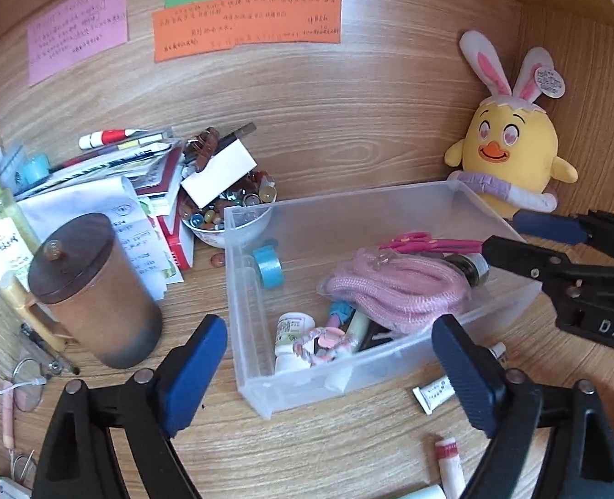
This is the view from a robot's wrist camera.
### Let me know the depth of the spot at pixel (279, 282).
25.7 cm

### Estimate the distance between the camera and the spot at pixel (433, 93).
32.2 cm

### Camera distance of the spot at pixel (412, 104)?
33.1 cm

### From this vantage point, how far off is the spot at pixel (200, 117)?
27.7 cm

